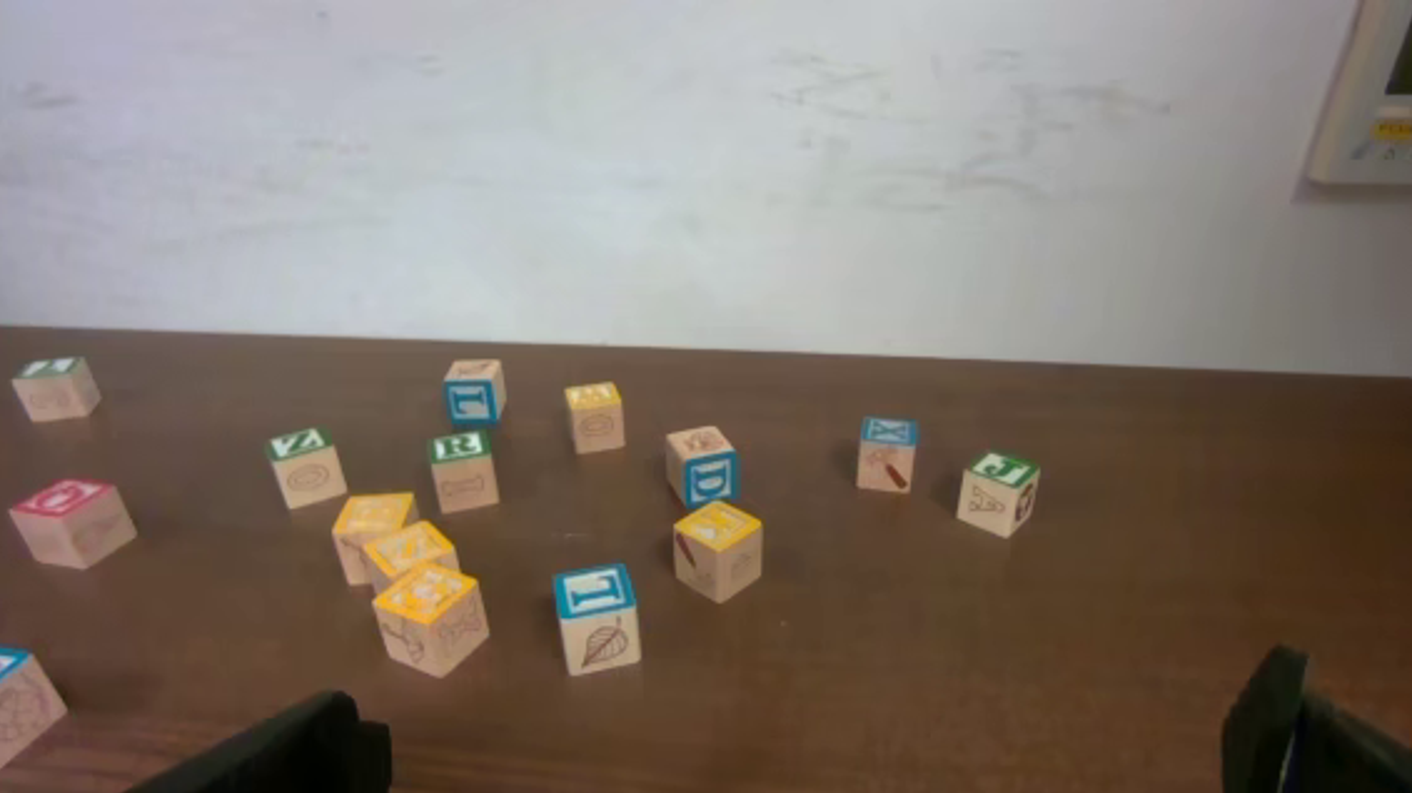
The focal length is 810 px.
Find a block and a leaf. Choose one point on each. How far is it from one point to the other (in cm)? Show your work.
Block: at (76, 524), depth ≈ 38.0 cm
Leaf: at (607, 639), depth ≈ 32.9 cm
Difference across the image ≈ 26.6 cm
Depth difference = 38.0 − 32.9 = 5.1 cm
Total distance = √(difference across the image² + depth difference²) = √(26.6² + 5.1²) = 27.1 cm
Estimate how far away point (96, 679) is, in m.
0.327
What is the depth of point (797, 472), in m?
0.474
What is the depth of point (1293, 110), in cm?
51.7
